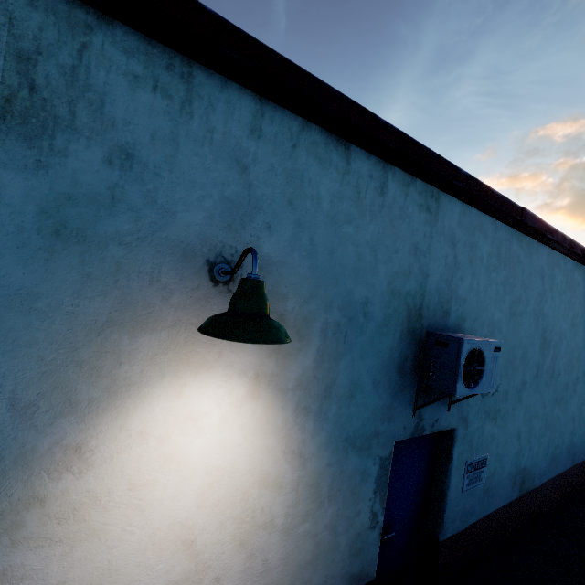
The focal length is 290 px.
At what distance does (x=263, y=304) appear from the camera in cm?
140

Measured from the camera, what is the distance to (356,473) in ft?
8.87

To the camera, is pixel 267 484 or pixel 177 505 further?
pixel 267 484

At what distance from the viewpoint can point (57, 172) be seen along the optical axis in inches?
56.3

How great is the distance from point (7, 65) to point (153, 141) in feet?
2.03

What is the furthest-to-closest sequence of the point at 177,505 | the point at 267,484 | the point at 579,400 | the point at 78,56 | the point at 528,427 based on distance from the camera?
1. the point at 579,400
2. the point at 528,427
3. the point at 267,484
4. the point at 177,505
5. the point at 78,56

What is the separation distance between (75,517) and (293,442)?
1387 millimetres

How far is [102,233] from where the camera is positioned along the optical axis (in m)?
1.55

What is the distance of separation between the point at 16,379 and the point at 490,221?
14.9 feet

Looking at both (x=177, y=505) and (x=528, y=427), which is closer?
(x=177, y=505)

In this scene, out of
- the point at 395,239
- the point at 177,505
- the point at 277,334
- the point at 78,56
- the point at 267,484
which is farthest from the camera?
the point at 395,239

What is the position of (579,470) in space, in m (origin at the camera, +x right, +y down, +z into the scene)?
(6.25, 3.86, 6.36)

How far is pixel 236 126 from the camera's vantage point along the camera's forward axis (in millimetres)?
1870

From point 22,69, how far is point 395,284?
2.80 m

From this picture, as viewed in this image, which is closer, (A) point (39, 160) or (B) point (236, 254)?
(A) point (39, 160)

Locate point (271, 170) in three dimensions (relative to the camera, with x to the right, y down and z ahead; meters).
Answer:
(-0.14, -0.84, 2.02)

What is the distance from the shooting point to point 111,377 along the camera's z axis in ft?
5.31

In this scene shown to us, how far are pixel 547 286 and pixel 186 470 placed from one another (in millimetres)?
5650

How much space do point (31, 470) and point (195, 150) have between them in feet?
6.27

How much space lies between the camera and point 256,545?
2.20 m

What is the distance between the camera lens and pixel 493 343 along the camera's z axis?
2.99 m

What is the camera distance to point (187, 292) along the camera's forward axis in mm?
1795

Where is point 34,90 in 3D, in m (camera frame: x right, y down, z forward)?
(-1.20, -0.94, 1.36)
